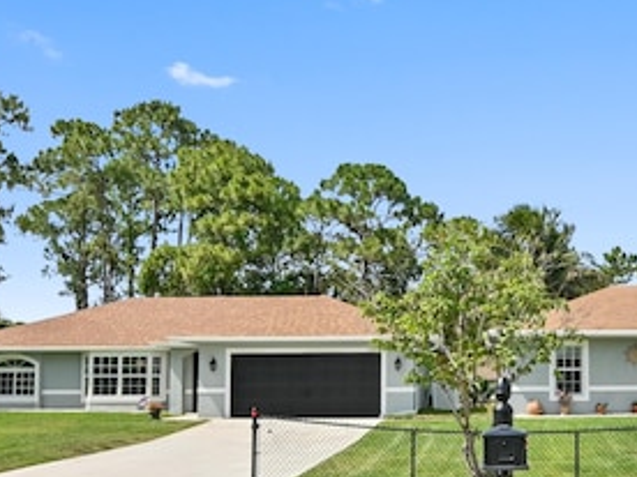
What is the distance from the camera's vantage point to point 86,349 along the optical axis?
3707cm

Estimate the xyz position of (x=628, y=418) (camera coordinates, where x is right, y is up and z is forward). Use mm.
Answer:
(7260, -4229, 27707)

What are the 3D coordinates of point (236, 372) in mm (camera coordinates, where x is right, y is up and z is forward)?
(-2274, -3760, 34330)

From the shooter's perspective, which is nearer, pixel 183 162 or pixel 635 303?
pixel 635 303

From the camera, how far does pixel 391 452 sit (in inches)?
857

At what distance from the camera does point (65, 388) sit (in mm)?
37489

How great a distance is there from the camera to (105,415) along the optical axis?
33.8 m

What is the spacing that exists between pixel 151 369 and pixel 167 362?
1.81ft

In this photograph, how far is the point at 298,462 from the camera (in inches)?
825

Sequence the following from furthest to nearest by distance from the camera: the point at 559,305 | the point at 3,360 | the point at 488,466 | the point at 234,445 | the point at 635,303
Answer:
the point at 3,360 → the point at 635,303 → the point at 234,445 → the point at 559,305 → the point at 488,466

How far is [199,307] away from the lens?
132 feet

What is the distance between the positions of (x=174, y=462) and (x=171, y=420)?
11.0 m

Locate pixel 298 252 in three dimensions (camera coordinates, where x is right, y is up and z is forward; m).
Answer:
(-0.84, -0.61, 53.88)

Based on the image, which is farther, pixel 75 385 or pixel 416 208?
pixel 416 208

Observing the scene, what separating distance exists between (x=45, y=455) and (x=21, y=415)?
11422mm

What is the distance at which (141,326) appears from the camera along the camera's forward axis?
1516 inches

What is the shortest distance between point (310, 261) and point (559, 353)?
80.5ft

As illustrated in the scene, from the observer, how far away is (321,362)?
112ft

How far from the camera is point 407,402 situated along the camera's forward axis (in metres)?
33.6

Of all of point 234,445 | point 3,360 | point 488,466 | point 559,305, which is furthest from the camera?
point 3,360

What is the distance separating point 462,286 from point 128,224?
142 feet

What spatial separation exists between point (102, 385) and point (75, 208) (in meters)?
21.8

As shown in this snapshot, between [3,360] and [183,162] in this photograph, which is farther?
[183,162]
